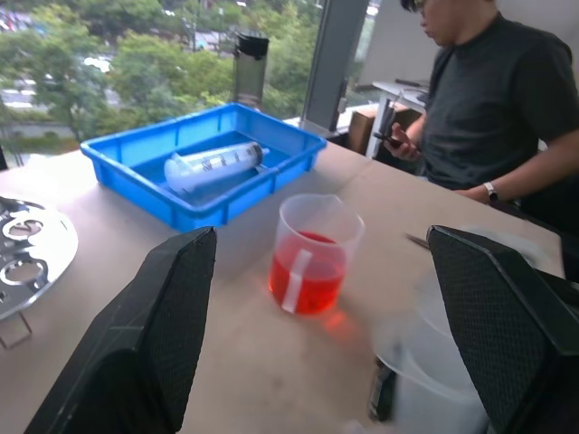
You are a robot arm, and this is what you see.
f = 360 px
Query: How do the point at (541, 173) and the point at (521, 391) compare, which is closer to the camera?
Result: The point at (521, 391).
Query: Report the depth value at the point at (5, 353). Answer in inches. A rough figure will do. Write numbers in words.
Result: Eleven inches.
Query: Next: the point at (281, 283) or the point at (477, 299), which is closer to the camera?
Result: The point at (477, 299).
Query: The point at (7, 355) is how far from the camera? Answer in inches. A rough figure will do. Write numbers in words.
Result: Eleven inches.
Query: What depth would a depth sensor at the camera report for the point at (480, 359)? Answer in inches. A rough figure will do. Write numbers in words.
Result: Three inches.
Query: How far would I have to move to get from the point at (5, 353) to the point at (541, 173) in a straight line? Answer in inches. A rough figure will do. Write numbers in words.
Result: Forty inches.
